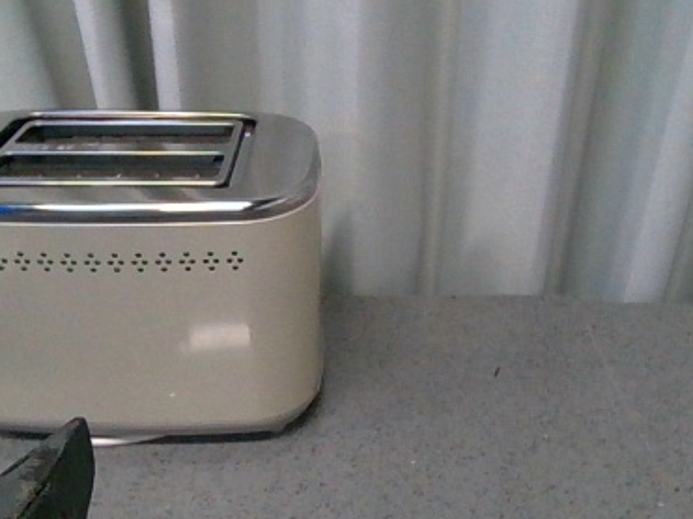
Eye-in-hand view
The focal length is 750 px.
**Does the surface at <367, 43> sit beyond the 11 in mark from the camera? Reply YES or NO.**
YES

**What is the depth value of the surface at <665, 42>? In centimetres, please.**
The depth is 57.9 cm.

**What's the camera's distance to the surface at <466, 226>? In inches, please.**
Looks like 26.3 in.

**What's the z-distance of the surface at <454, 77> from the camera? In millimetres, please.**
Looks like 616 mm.

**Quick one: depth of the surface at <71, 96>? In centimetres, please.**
Maybe 59.4 cm.

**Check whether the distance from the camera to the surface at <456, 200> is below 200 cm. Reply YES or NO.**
YES

